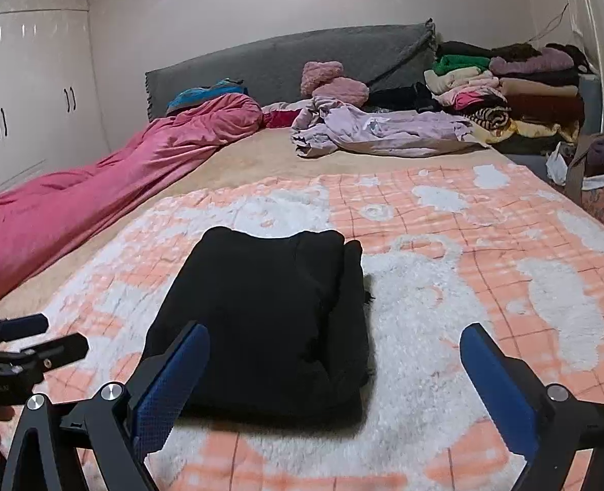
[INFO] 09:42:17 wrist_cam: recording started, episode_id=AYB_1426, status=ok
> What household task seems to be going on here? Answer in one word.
Folding
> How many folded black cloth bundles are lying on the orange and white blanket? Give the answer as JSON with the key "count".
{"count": 1}
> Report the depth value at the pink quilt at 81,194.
0.740 m
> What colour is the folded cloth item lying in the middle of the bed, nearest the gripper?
The folded cloth item is black.
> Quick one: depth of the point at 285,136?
1.406 m
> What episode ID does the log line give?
AYB_1426
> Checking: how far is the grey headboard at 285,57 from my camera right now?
1.847 m
